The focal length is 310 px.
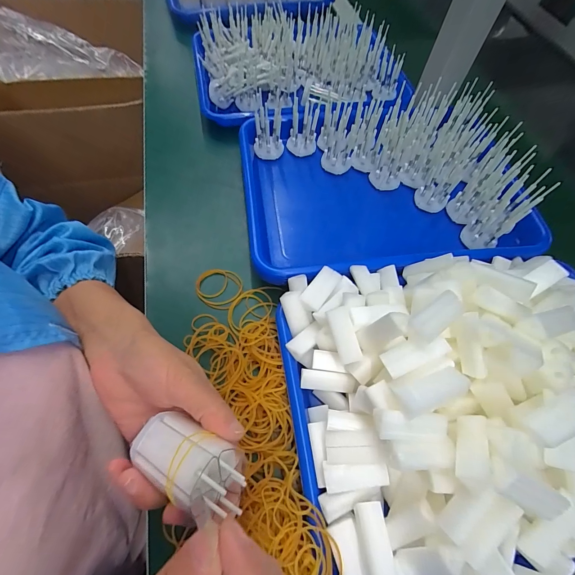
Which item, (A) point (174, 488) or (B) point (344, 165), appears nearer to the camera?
(A) point (174, 488)

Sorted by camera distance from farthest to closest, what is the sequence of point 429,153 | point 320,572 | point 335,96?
point 335,96 → point 429,153 → point 320,572

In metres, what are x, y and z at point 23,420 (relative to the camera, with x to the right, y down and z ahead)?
(-0.151, 0.076, 0.175)

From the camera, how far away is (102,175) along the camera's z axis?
69.1 cm

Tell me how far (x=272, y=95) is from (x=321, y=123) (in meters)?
0.108

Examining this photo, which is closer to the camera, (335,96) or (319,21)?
(335,96)

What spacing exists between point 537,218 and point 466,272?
0.167m

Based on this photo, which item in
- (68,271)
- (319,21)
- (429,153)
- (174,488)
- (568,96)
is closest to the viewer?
(174,488)

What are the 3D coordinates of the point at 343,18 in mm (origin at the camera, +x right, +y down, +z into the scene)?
(125, -594, 679)

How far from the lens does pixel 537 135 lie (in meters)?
0.627

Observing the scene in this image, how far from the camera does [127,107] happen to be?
559 millimetres

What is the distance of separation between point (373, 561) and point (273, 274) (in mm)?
226

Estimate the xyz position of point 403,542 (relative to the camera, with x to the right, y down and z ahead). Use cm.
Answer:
(7.8, 17.2, 20.7)

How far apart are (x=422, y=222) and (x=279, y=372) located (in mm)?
260

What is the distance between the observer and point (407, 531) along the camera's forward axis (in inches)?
8.06

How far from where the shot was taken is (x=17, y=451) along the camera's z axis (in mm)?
169

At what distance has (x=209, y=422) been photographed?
0.182 metres

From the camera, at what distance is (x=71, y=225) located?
0.296 metres

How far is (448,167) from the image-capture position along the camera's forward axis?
382mm

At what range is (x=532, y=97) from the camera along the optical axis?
1.987 feet

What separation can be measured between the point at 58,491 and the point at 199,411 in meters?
0.101

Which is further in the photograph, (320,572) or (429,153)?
(429,153)

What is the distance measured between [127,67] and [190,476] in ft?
2.717
